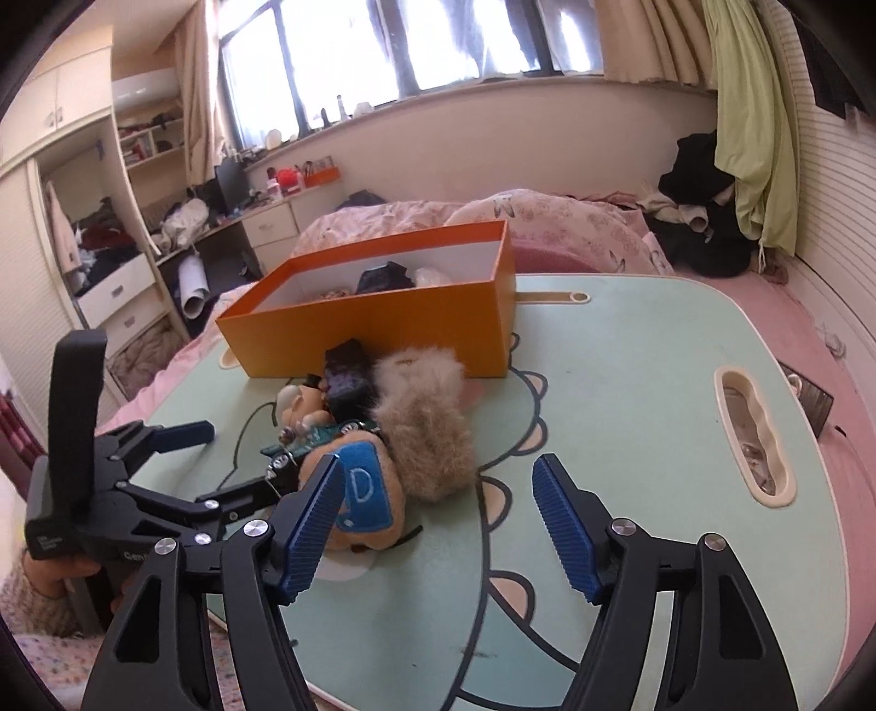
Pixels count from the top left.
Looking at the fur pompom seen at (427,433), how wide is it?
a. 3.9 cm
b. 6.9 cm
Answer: a
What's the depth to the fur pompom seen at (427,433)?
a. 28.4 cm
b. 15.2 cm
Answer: b
